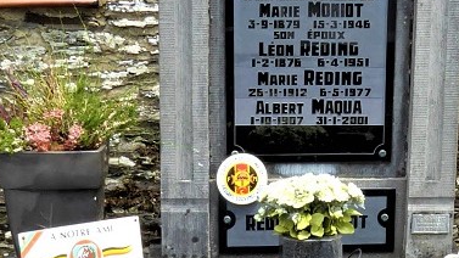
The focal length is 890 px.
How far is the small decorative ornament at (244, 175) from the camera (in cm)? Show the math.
Edges: (241, 152), (241, 205)
Physical span ≈ 25.6 cm
Apparent span = 205 − 152 = 53 px
Depth = focal length × physical span / apparent span = 890 × 25.6 / 53 = 429.9 cm
